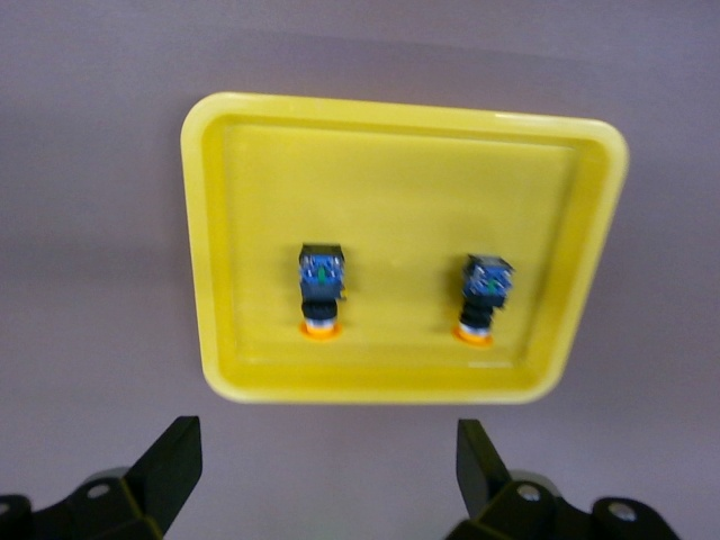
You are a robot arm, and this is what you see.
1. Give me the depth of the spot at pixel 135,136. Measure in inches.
12.8 in
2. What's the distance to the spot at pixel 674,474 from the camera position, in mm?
528 mm
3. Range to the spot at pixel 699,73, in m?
0.337 m
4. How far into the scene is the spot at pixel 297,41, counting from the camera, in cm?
30.7 cm
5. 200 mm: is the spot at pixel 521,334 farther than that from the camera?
yep
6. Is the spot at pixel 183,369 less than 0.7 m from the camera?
yep
